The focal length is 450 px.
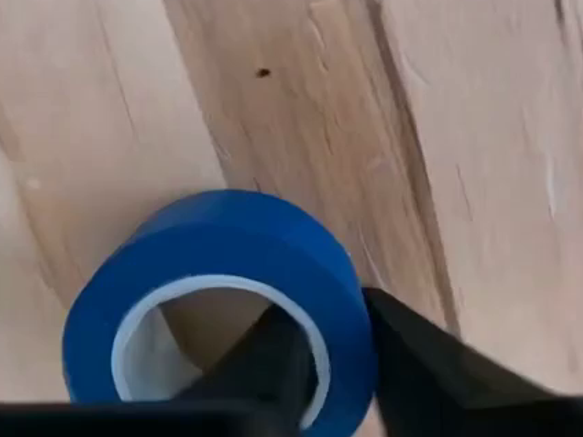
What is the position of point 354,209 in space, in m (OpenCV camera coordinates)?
(0.014, -0.002, 0.102)

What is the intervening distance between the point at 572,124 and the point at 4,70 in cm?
12.4

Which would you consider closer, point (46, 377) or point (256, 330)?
point (256, 330)

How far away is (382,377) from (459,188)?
0.044 meters

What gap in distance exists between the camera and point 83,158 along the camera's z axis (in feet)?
0.343

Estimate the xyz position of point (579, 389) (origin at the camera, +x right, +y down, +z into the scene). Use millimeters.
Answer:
(74, 44, 111)

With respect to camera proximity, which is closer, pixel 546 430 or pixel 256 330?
pixel 546 430

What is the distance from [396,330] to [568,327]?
55 mm

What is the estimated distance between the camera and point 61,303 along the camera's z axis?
0.117 meters

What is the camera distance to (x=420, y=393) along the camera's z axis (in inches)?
2.72

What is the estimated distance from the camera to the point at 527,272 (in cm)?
10.3

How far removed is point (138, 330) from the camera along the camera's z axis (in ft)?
0.304

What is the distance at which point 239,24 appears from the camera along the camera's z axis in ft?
0.304

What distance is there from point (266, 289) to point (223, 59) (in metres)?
0.050

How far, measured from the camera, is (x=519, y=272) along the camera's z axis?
10.3 cm

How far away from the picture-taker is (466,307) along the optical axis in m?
0.107

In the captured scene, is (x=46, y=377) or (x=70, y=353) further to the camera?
(x=46, y=377)
